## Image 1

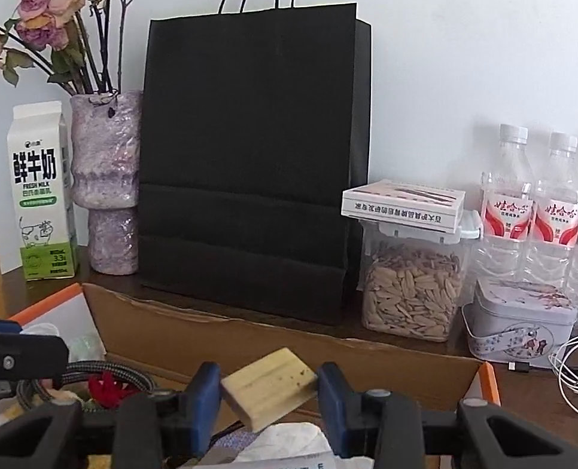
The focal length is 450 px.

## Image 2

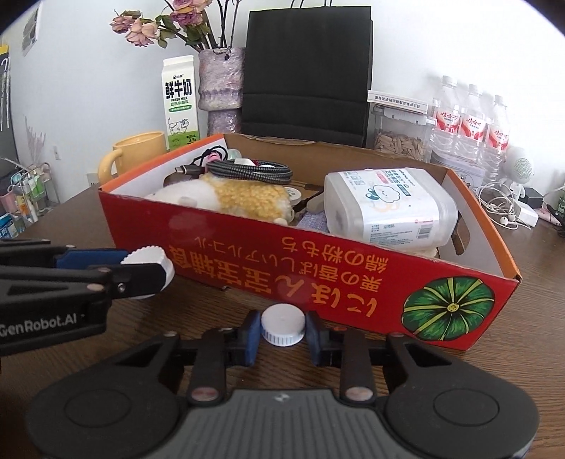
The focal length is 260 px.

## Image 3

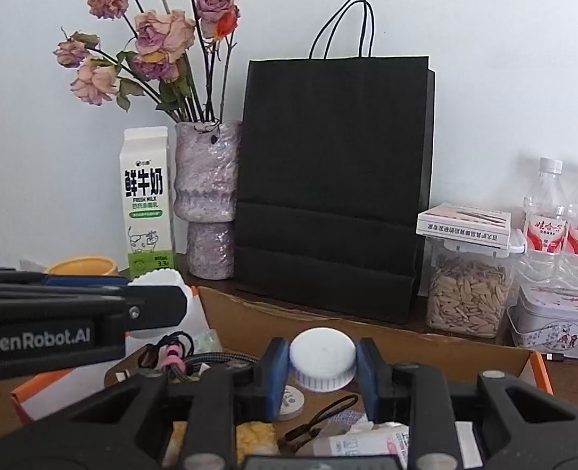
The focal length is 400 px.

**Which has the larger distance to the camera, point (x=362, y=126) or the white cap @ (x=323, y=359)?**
Point (x=362, y=126)

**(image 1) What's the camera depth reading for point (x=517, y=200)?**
Approx. 16.9 in

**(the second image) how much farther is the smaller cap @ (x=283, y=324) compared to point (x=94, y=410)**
Approx. 4.4 in

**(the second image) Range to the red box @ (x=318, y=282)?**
Approx. 6.1 in

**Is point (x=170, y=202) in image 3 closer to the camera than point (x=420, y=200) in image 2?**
No

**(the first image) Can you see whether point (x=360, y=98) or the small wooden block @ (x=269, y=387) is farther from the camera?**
Point (x=360, y=98)

